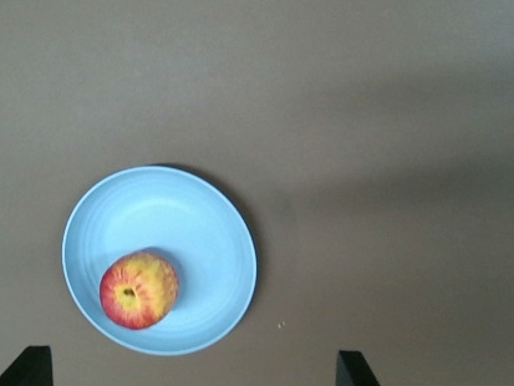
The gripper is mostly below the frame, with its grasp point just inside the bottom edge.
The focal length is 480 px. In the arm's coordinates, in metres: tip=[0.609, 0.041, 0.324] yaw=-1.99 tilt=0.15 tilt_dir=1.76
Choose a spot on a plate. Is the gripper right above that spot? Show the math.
Plate: pixel (162, 209)
Spot straight below the gripper: (255, 201)
Gap right in the picture ≈ -0.094 m
Gap up in the picture ≈ -0.008 m
Picture right, in the arm's axes = (cos(yaw), sin(yaw)) = (cos(-1.99), sin(-1.99)) = (-0.407, -0.913)
Picture up, in the arm's axes = (-sin(yaw), cos(yaw)) = (0.913, -0.407)
Move = gap right * picture right + gap up * picture up = -0.094 * (-0.407, -0.913) + (-0.008) * (0.913, -0.407) = (0.031, 0.089) m
New position = tip + move = (0.609, 0.041) + (0.031, 0.089) = (0.640, 0.130) m
Length of the move = sqrt(0.031^2 + 0.089^2) = 0.094 m
Lined up (within 0.02 m)? 0.094 >= 0.02, so no
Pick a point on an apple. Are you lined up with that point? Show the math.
Apple: pixel (140, 283)
Spot straight below the gripper: (255, 201)
Gap right in the picture ≈ -0.103 m
Gap up in the picture ≈ -0.066 m
Picture right, in the arm's axes = (cos(yaw), sin(yaw)) = (cos(-1.99), sin(-1.99)) = (-0.407, -0.913)
Picture up, in the arm's axes = (-sin(yaw), cos(yaw)) = (0.913, -0.407)
Move = gap right * picture right + gap up * picture up = -0.103 * (-0.407, -0.913) + (-0.066) * (0.913, -0.407) = (-0.018, 0.121) m
New position = tip + move = (0.609, 0.041) + (-0.018, 0.121) = (0.591, 0.162) m
Length of the move = sqrt((-0.018)^2 + 0.121^2) = 0.122 m
Lined up (within 0.02 m)? 0.122 >= 0.02, so no
